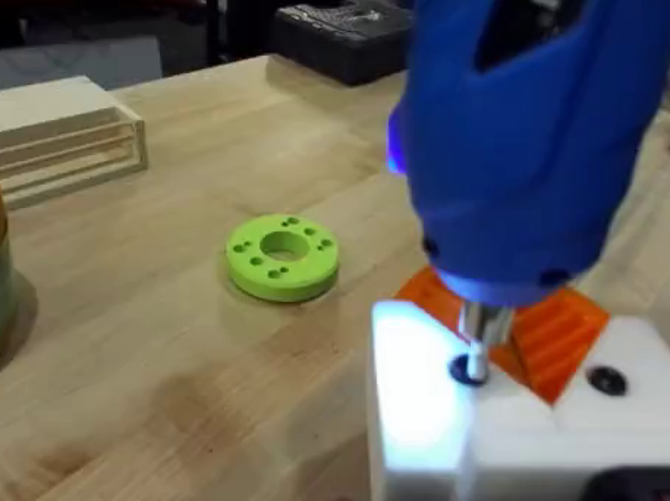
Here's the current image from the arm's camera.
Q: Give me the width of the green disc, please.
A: 83mm
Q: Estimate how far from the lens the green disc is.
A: 436mm
